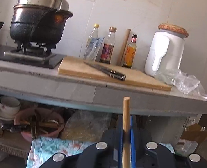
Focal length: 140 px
<question>Find the depth of the wooden chopstick at column 126, row 144. (in centimeters)</question>
<answer>Roughly 9.8 centimeters.</answer>
<question>Please give distance of the floral cloth at column 47, row 147 from the wooden chopstick at column 126, row 144. (in centimeters)</question>
<answer>Roughly 48.1 centimeters.</answer>
<question>Tell me the distance from the camera to the black pot at column 38, row 25. (in centimeters)</question>
<answer>Roughly 46.4 centimeters.</answer>
<question>Distance of the point at column 100, row 0 from the lens? (in centimeters)</question>
<answer>Roughly 84.6 centimeters.</answer>
<question>How far into the scene is the white jug at column 165, row 52, counting from the camera? (in centimeters)</question>
<answer>Roughly 72.3 centimeters.</answer>
<question>Depth reading at the cutting board at column 100, row 74? (in centimeters)</question>
<answer>Roughly 44.1 centimeters.</answer>
<question>Compute the depth of the floral cloth at column 47, row 147 in camera coordinates. (in centimeters)</question>
<answer>Roughly 46.6 centimeters.</answer>
